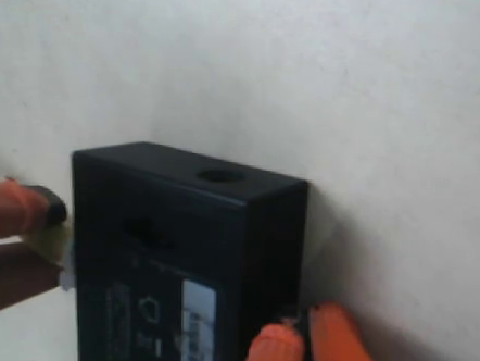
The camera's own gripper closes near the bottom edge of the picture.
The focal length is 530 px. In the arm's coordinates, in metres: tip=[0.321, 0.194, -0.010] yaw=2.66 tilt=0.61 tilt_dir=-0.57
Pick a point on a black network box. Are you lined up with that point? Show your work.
Black network box: pixel (189, 238)
Going straight down, the gripper lands at: (321, 334)
Gap right in the image: about -0.016 m
Gap up in the image: about 0.028 m
Image right, in the arm's axes = (cos(yaw), sin(yaw)) = (cos(2.66), sin(2.66)) = (-0.886, 0.463)
Image up, in the arm's axes = (-sin(yaw), cos(yaw)) = (-0.463, -0.886)
Move = gap right * image right + gap up * image up = -0.016 * (-0.886, 0.463) + 0.028 * (-0.463, -0.886) = (0.001, -0.032) m
New position = tip + move = (0.321, 0.194) + (0.001, -0.032) = (0.322, 0.162) m
Length of the move = sqrt(0.001^2 + (-0.032)^2) = 0.032 m
Lined up (within 0.02 m)? 0.032 >= 0.02, so no
